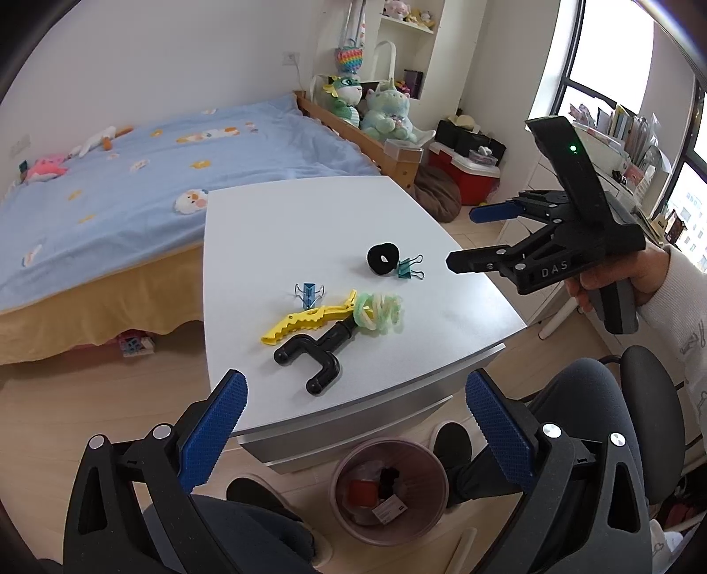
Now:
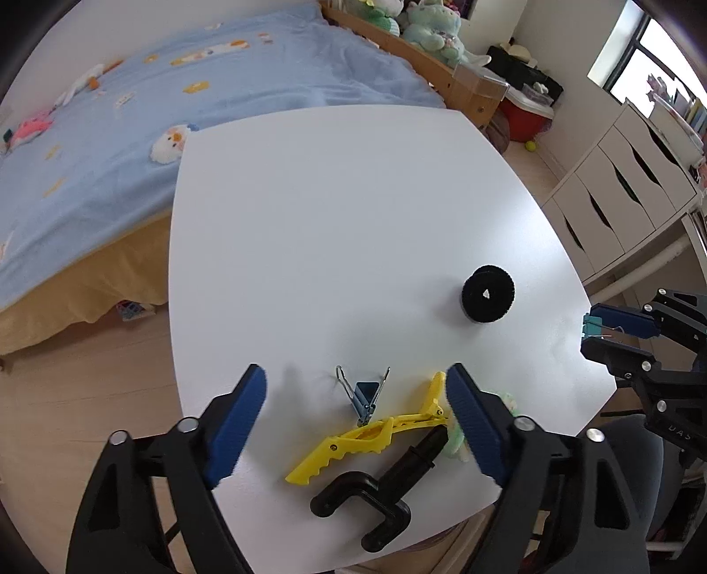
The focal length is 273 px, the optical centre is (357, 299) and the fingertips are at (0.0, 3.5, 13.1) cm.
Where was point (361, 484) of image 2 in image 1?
[307, 343]
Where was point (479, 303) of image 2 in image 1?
[378, 263]
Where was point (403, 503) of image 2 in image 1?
[334, 356]
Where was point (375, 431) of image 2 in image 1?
[315, 313]
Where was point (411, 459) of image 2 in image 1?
[339, 329]
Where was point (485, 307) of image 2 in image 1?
[383, 266]
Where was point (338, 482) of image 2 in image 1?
[292, 340]
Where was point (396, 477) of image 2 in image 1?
[329, 341]
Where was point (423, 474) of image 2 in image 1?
[347, 344]
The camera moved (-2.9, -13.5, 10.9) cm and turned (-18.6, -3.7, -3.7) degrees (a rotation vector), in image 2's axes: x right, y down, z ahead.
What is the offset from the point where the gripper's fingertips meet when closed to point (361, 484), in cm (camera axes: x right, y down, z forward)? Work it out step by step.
Same point in image 1: (307, 343)
Lens distortion: too large to triangulate
Estimated depth ≈ 11.5 cm
Right of the camera ≈ 0.2 cm
Down from the camera ≈ 9.3 cm
From the fingertips = (right, down, depth) − fingertips = (0.2, 9.3, 11.5) − (0.0, 3.5, 13.1) = (0.2, 5.8, -1.6) cm
Between the fingers? no
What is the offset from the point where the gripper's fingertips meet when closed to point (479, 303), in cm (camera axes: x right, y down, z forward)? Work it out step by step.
Same point in image 1: (378, 263)
Lens distortion: small
Corrected for the turn = (378, 263) rotated by (18.6, 3.7, 3.7) degrees = (405, 167)
Parallax in y = 167 − 303 = -136 px
Pixels from centre = 167 − 299 = -132 px
Depth = (focal length × move down − pixels from centre × move ahead) ÷ parallax = (273 × (-13.5) − (-132) × 10.9) ÷ (-136) = (-3685.5 − (-1438.8)) ÷ (-136) = -2246.7 ÷ (-136) = 16.5 cm
Right of the camera ≈ 8.0 cm
Down from the camera ≈ 0.2 cm
From the fingertips = (right, down, depth) − fingertips = (8.0, 0.2, 16.5) − (0.0, 3.5, 13.1) = (8.0, -3.3, 3.4) cm
Between the fingers? no
